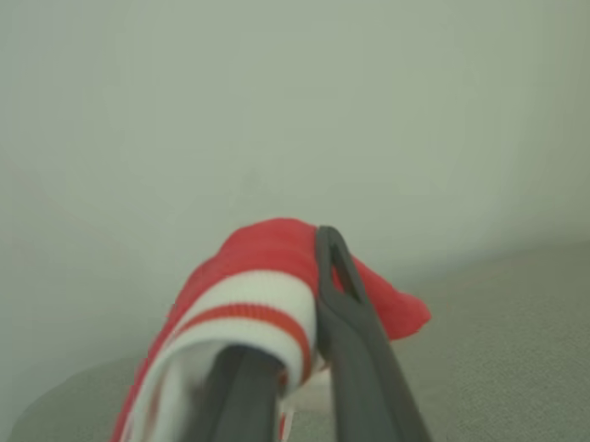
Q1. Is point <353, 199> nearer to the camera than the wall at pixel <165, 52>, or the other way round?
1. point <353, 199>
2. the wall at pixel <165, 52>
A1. 2

